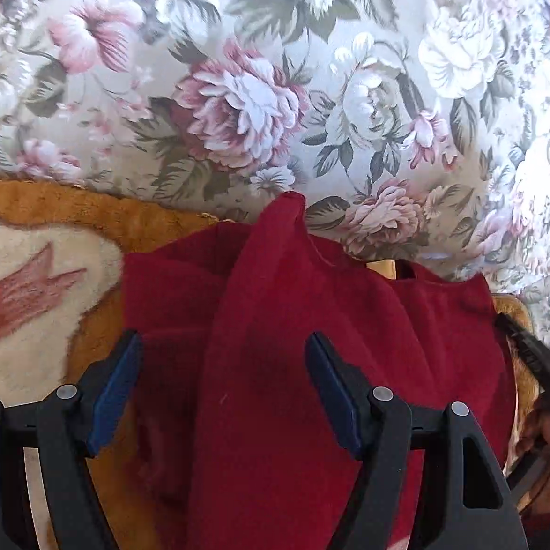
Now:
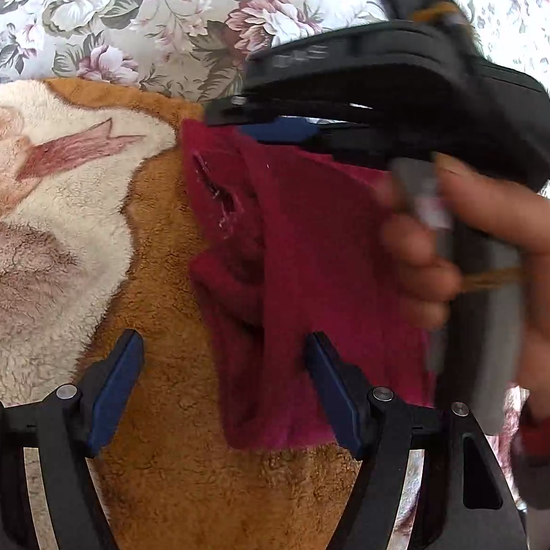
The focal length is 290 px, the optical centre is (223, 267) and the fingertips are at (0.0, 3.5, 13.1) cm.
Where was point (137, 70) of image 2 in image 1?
[78, 165]
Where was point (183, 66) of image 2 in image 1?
[129, 159]
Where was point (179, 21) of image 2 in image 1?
[113, 101]
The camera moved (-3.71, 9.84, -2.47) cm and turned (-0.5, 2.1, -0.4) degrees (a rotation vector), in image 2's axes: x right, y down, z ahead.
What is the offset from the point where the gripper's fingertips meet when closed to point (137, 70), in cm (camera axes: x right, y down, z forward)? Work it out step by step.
Match in image 1: (78, 165)
Lens distortion: too large to triangulate
Estimated depth ≈ 20.6 cm
Right of the camera ≈ -7.6 cm
Down from the camera ≈ -17.6 cm
Offset = (right, down, depth) − fingertips = (-7.6, -17.6, 20.6) − (0.0, 3.5, 13.1) = (-7.6, -21.1, 7.5) cm
Is that point where the fingertips would close? no
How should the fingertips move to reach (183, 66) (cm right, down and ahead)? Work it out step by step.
Match in image 1: (129, 159)
Lens distortion: too large to triangulate
Estimated depth ≈ 20.7 cm
Right of the camera ≈ -3.5 cm
Down from the camera ≈ -17.6 cm
Offset = (right, down, depth) − fingertips = (-3.5, -17.6, 20.7) − (0.0, 3.5, 13.1) = (-3.5, -21.1, 7.6) cm
Is that point where the fingertips would close? no
